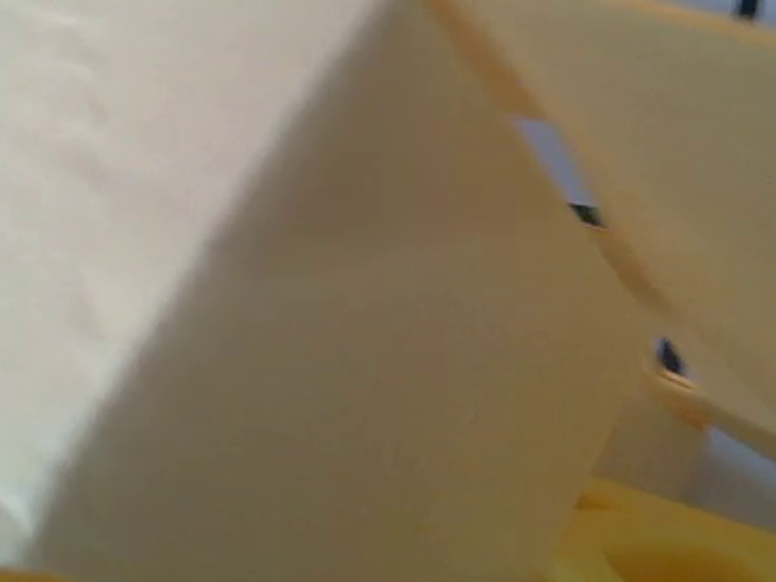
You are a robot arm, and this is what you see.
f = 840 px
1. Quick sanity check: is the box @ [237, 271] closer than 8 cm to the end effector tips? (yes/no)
Yes
